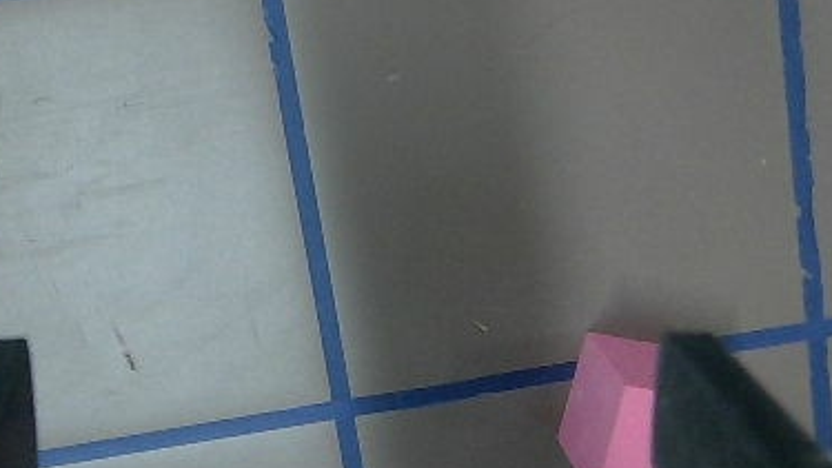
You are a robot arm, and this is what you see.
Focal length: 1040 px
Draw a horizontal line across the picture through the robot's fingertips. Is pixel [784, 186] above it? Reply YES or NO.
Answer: YES
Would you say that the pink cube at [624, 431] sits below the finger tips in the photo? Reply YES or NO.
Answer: YES
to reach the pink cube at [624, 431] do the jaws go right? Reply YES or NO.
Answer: YES
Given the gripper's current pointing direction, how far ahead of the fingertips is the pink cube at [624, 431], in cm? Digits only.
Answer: 27.1
